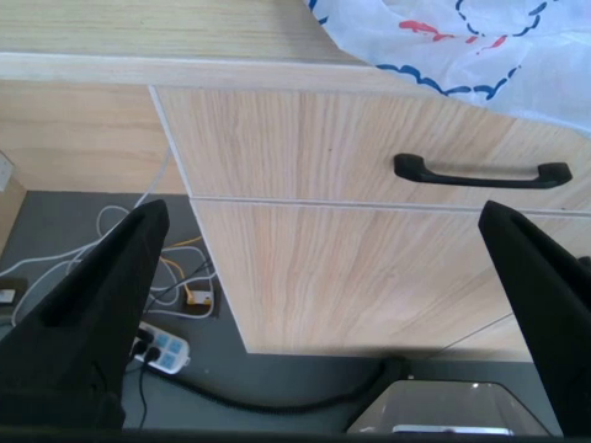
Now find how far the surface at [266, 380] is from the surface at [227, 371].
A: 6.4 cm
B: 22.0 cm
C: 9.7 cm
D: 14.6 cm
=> C
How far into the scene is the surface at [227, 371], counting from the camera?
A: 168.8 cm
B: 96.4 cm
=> B
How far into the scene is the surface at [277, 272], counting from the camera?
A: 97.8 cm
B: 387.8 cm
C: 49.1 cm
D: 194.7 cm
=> C
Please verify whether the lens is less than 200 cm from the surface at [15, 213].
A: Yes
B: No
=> A
